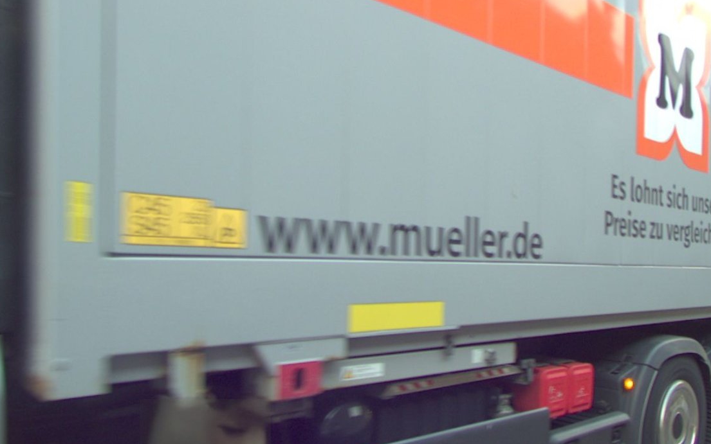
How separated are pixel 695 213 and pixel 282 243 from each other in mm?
3290

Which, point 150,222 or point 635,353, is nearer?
point 150,222

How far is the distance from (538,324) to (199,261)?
1901 mm

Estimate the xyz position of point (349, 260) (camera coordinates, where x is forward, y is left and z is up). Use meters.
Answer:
(2.30, 0.02, -0.14)

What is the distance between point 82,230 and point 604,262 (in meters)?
2.74

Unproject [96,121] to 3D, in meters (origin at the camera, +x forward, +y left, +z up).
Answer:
(1.64, 0.66, 0.24)

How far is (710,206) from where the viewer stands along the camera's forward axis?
4322 mm

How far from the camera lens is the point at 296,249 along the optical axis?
2.10m

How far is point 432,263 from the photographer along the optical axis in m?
2.58

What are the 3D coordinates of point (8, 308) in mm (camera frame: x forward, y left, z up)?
(1673, 921, -221)

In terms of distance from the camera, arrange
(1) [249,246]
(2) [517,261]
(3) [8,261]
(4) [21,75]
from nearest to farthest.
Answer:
(3) [8,261], (4) [21,75], (1) [249,246], (2) [517,261]

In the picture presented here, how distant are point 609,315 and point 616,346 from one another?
2.02ft

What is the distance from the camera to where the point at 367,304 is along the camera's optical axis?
232 cm

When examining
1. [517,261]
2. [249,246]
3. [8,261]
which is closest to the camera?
[8,261]

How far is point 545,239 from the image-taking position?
10.2 feet

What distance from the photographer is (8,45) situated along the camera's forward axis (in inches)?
64.1

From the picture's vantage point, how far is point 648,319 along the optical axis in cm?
388

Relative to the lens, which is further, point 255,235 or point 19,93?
point 255,235

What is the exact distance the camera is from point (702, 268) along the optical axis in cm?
424

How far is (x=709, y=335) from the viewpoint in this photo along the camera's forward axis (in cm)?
492

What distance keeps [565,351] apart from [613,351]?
0.34 metres

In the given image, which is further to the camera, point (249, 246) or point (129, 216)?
point (249, 246)

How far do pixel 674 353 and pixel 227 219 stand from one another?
3397mm
